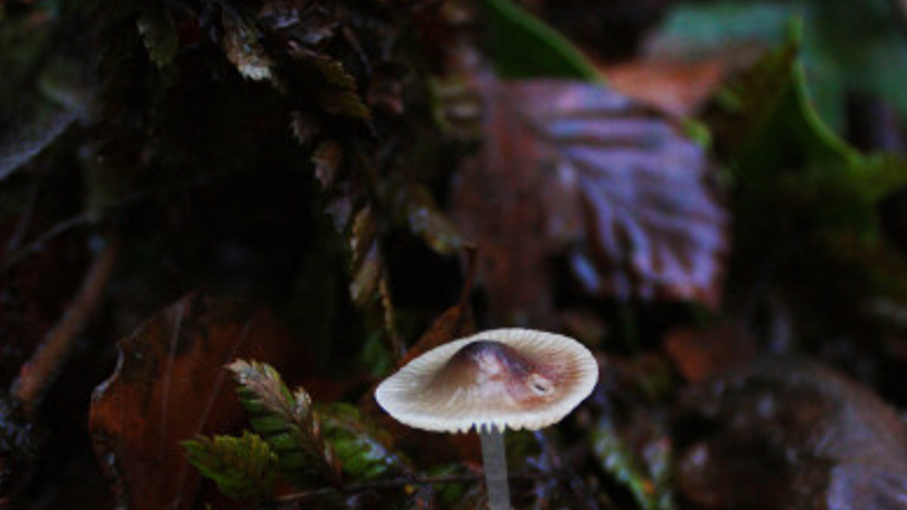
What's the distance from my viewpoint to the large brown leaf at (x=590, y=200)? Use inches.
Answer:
Around 9.1 inches.
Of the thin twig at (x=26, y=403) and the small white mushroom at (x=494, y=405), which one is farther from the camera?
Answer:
The thin twig.
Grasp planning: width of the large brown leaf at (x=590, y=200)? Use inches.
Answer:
Looks like 1.6 inches.
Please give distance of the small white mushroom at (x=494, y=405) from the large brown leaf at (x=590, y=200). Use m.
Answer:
roughly 0.096 meters
